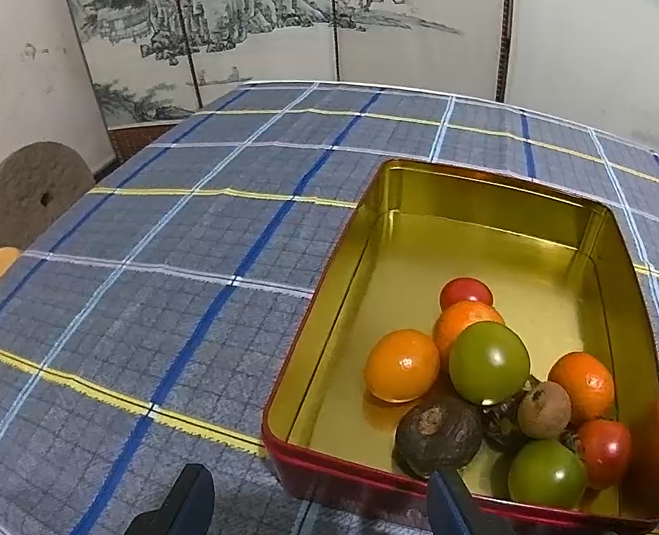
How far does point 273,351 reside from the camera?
0.804ft

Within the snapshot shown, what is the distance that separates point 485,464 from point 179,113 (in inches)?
60.82

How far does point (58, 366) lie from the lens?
245 mm

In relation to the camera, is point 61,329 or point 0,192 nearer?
point 61,329

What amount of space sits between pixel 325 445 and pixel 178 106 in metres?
1.50

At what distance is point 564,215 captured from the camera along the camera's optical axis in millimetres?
293

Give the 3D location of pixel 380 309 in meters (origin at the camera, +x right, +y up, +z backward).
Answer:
(0.031, -0.026, -0.265)

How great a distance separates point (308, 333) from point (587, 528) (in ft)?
0.49

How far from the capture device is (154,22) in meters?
1.20

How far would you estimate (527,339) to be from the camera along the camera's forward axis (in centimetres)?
24.3

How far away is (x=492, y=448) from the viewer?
18.8cm

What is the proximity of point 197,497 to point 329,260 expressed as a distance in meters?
0.15

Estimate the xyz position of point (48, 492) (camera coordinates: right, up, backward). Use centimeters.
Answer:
(-15.5, -11.5, -17.5)

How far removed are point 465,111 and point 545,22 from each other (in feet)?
1.44

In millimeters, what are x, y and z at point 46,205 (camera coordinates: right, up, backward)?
(-1028, 283, -1343)

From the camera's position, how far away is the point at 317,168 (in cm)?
41.5

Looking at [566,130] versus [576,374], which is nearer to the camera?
[576,374]

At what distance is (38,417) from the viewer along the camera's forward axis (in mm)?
214

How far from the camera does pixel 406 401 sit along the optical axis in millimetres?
199

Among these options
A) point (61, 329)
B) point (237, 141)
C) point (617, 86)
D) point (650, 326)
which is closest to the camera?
point (650, 326)

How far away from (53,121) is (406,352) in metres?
1.73

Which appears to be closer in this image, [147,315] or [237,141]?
[147,315]

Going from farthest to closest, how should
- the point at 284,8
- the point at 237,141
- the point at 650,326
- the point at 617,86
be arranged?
the point at 284,8 > the point at 617,86 > the point at 237,141 > the point at 650,326
